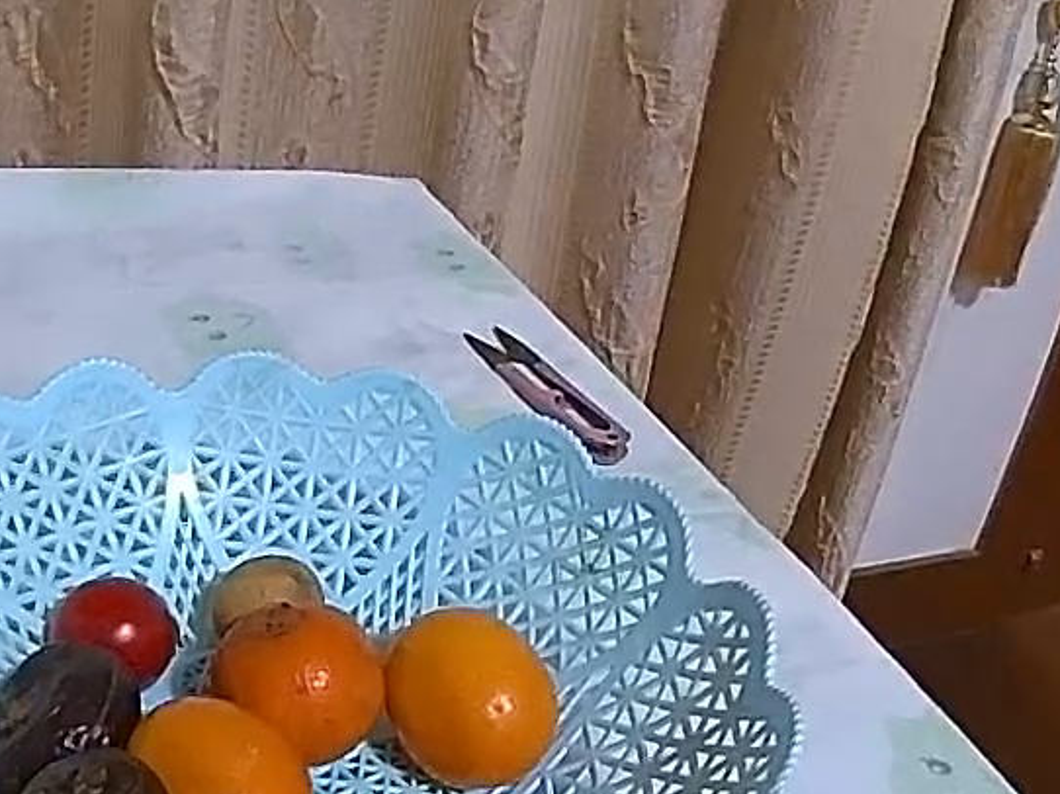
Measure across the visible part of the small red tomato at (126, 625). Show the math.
True size ≈ 2.9 cm
Edges: (67, 594), (175, 650)
Size in pixels = sqrt((175 - 67)^2 + (650 - 594)^2) = 122 px
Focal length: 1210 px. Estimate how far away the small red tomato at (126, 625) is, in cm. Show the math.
Depth = focal length * true size / size in pixels = 1210 * 2.9 / 122 = 28.8 cm
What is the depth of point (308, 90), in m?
0.847
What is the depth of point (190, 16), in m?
0.688
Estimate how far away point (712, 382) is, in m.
1.002
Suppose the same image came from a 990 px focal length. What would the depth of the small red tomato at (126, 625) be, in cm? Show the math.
Depth = focal length * true size / size in pixels = 990 * 2.9 / 122 = 23.5 cm
